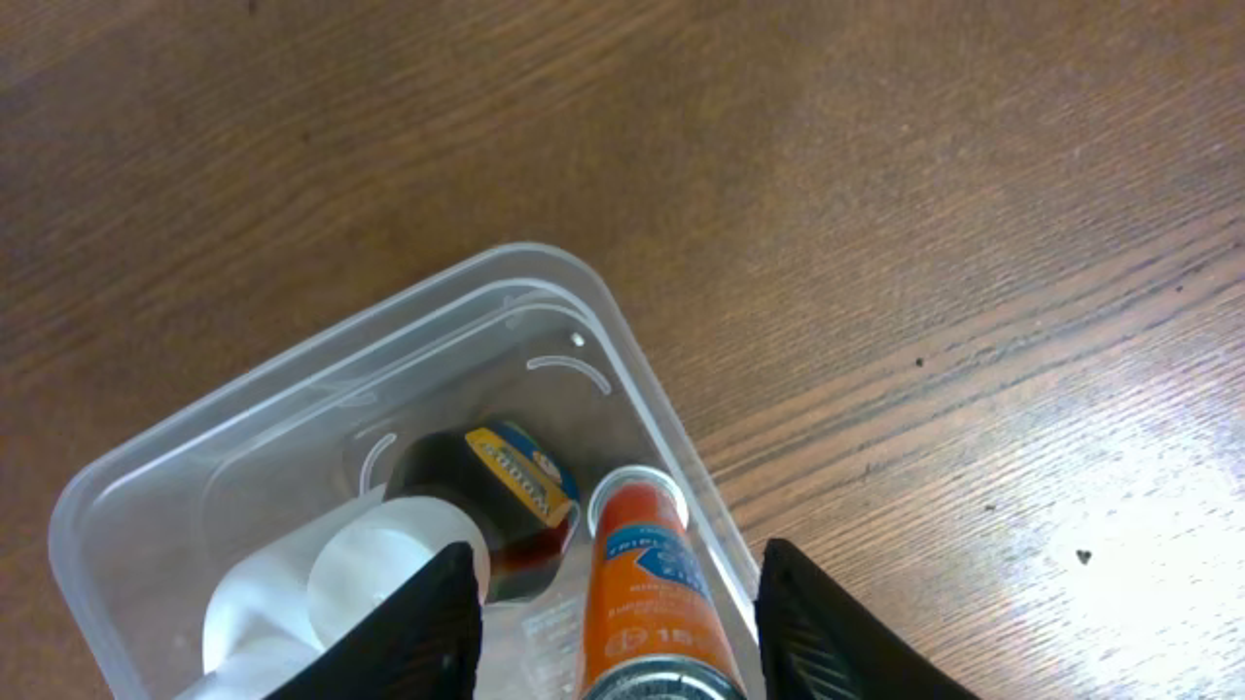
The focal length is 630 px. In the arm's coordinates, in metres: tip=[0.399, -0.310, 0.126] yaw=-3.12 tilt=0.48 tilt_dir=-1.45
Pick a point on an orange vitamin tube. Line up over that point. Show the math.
Orange vitamin tube: at (654, 638)
Going straight down, the gripper lands at: (639, 453)
Offset right in the image ~ 0.006 m
Offset up in the image ~ -0.010 m
Image right, in the arm's axes = (cos(yaw), sin(yaw)) = (cos(-3.12), sin(-3.12)) = (-1.000, -0.022)
Image up, in the arm's axes = (-sin(yaw), cos(yaw)) = (0.022, -1.000)
Move = offset right * image right + offset up * image up = 0.006 * (-1.000, -0.022) + (-0.010) * (0.022, -1.000) = (-0.006, 0.010) m
Goal = tip + move = (0.399, -0.310) + (-0.006, 0.010) = (0.393, -0.300) m
Length of the move = sqrt((-0.006)**2 + 0.010**2) = 0.012 m
Lined up already (within 0.02 m)? 0.012 < 0.02, so yes
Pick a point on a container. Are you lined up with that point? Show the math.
Container: at (498, 341)
Going straight down, the gripper lands at: (639, 453)
Offset right in the image ~ -0.051 m
Offset up in the image ~ 0.040 m
Image right, in the arm's axes = (cos(yaw), sin(yaw)) = (cos(-3.12), sin(-3.12)) = (-1.000, -0.022)
Image up, in the arm's axes = (-sin(yaw), cos(yaw)) = (0.022, -1.000)
Move = offset right * image right + offset up * image up = -0.051 * (-1.000, -0.022) + 0.040 * (0.022, -1.000) = (0.052, -0.039) m
Goal = tip + move = (0.399, -0.310) + (0.052, -0.039) = (0.451, -0.349) m
Length of the move = sqrt(0.052**2 + (-0.039)**2) = 0.065 m
Lined up (within 0.02 m)? 0.065 >= 0.02, so no
